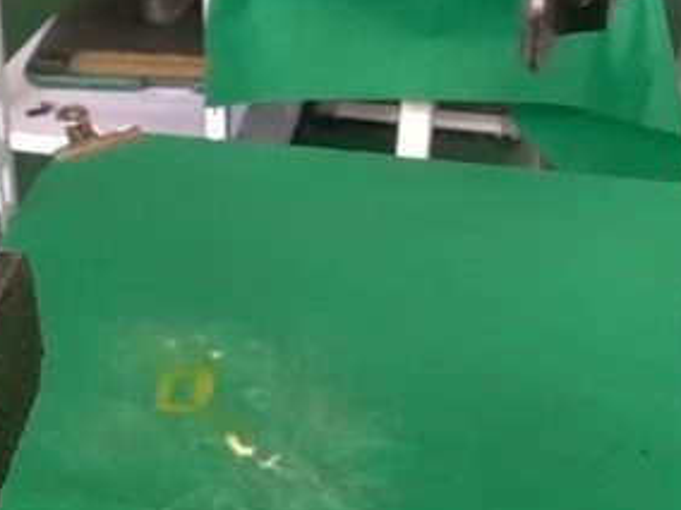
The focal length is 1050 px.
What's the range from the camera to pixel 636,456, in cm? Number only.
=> 59.1
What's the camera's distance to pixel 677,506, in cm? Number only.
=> 56.5
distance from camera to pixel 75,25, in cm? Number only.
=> 191.8
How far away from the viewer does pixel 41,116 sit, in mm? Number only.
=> 1789
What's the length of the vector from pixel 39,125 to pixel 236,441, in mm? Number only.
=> 1323
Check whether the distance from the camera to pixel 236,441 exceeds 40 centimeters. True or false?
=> True.
